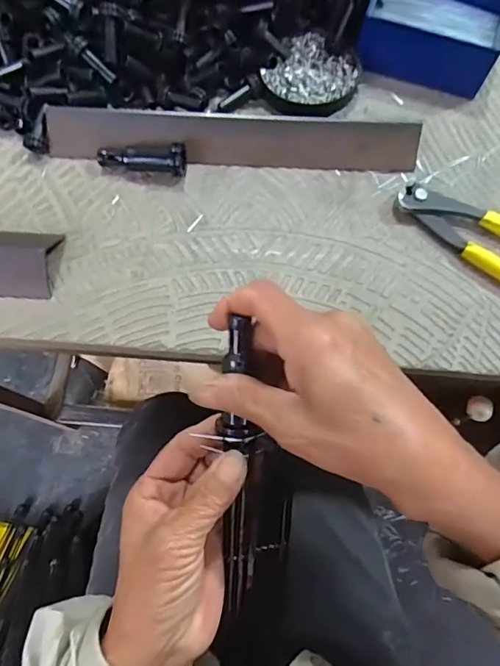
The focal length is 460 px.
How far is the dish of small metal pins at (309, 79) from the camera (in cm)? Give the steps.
Edges: (258, 75), (360, 75)
True size ~ 8.5 cm
Size in the image = 360 - 258 = 102 px
Distance from the camera = focal length * true size / size in the image = 460 * 8.5 / 102 = 38.3 cm
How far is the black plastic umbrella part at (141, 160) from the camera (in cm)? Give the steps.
Edges: (96, 159), (186, 159)
True size ~ 6.8 cm
Size in the image = 186 - 96 = 90 px
Distance from the camera = focal length * true size / size in the image = 460 * 6.8 / 90 = 34.8 cm
